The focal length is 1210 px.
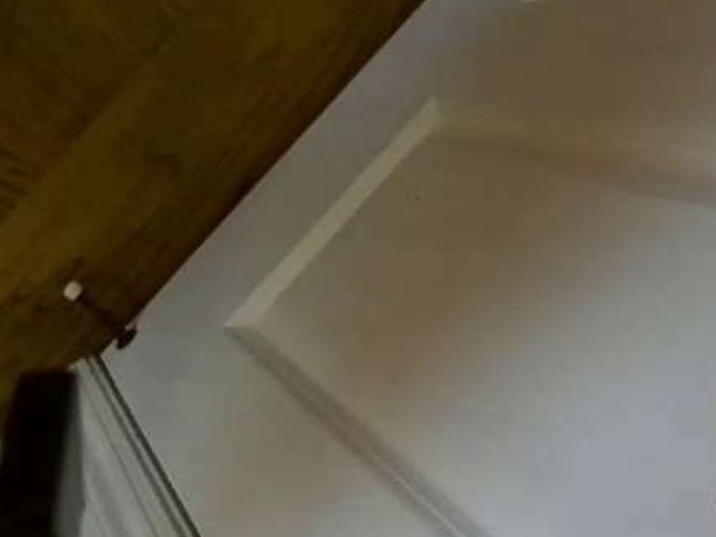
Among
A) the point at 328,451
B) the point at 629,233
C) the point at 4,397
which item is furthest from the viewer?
the point at 4,397

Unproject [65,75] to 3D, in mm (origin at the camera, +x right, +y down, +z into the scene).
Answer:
(-277, -183, 1127)

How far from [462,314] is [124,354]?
1.618 ft

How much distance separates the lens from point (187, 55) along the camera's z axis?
1.17 meters

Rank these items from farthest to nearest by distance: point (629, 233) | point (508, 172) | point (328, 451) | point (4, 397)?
point (4, 397) → point (508, 172) → point (328, 451) → point (629, 233)

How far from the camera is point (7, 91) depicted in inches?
43.66

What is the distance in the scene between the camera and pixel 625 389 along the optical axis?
573 millimetres

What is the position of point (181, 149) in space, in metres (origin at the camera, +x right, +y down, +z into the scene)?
(-0.174, -0.117, 1.181)

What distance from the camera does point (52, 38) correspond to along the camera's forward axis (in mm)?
1116

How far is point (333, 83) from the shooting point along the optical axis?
1226mm

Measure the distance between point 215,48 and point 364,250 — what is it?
36.9cm

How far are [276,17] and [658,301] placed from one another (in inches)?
26.82

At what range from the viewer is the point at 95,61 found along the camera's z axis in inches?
44.68

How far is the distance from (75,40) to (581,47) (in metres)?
0.48

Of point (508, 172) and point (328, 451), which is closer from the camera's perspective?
point (328, 451)

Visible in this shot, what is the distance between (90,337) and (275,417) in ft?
1.43

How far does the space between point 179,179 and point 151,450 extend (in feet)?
1.18

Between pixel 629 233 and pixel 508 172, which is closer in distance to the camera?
pixel 629 233

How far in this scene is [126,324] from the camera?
1.19 m

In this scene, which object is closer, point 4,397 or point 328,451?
point 328,451

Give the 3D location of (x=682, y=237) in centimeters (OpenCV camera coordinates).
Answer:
(15.8, -1.5, 63.1)

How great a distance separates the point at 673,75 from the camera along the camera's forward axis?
0.76m

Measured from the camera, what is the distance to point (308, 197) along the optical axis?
105.9cm
